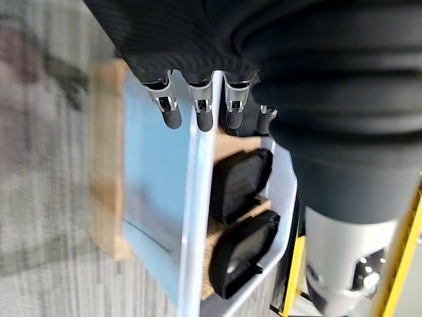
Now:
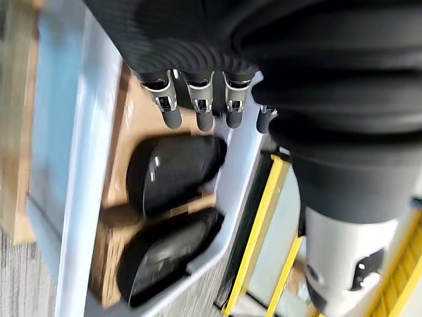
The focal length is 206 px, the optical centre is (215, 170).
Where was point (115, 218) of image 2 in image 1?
hidden
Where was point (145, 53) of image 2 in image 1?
on the gripper
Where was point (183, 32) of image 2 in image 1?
on the gripper
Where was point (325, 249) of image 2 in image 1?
on the gripper
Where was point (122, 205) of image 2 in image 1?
hidden
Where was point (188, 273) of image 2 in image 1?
[259, 271]
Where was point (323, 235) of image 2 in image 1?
on the gripper
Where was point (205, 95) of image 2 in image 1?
on the gripper
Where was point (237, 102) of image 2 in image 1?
on the gripper
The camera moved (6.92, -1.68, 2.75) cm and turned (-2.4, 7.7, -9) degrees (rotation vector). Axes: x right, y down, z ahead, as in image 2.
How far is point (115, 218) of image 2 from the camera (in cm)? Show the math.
In image 1: hidden, so can't triangulate
Estimated depth ≈ 34.8 cm
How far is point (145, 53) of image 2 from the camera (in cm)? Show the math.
In image 1: it moves with the camera, so can't triangulate
Estimated depth ≈ 8.6 cm
